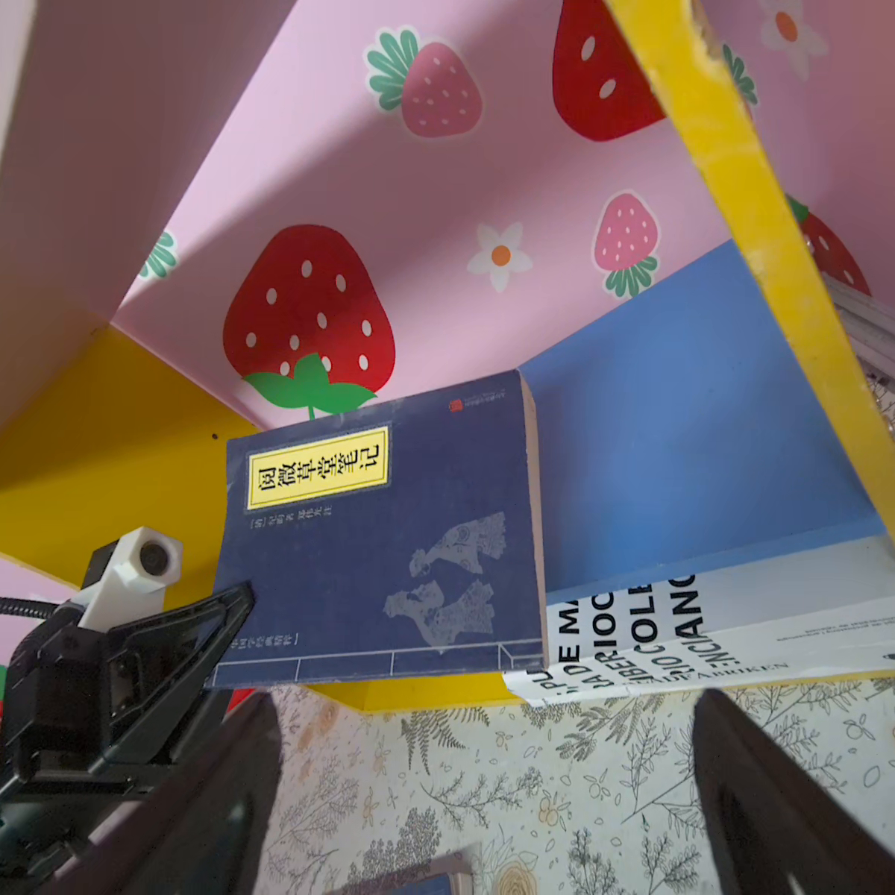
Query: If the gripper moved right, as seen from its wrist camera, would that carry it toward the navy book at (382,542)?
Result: no
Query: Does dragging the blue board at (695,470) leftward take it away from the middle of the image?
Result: no
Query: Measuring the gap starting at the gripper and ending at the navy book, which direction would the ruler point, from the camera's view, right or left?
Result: left
